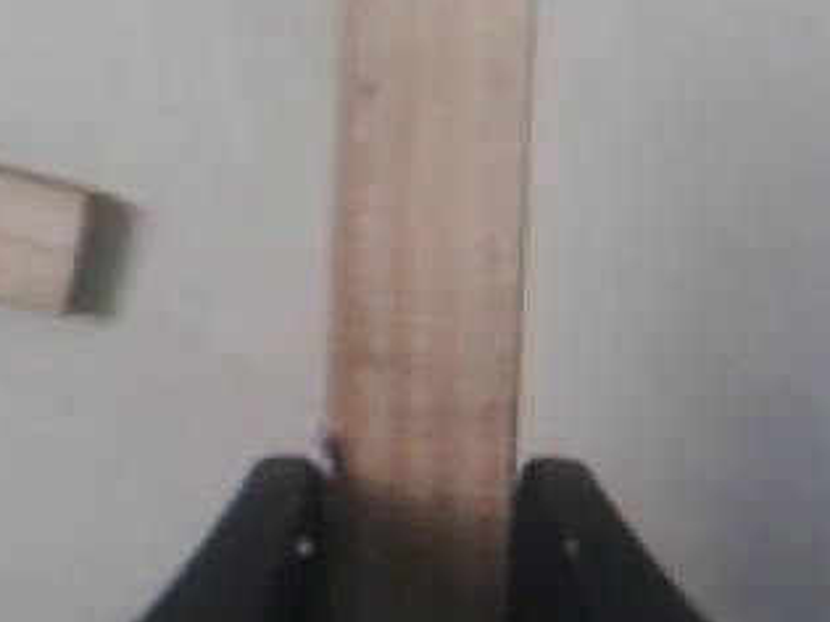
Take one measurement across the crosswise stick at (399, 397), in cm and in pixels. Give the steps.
Real span ≈ 1.5 cm
Endpoints: (331, 395), (515, 402)
Span in pixels = √((515 - 331)² + (402 - 395)²) = 184 px
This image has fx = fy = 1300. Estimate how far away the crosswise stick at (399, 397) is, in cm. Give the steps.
Depth = focal length · real span / span in pixels = 1300 · 1.5 / 184 = 10.6 cm
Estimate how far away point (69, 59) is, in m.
0.174
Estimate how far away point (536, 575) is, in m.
0.095
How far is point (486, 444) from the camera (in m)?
0.103
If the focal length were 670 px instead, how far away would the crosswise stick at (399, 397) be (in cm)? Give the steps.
Depth = focal length · real span / span in pixels = 670 · 1.5 / 184 = 5.5 cm
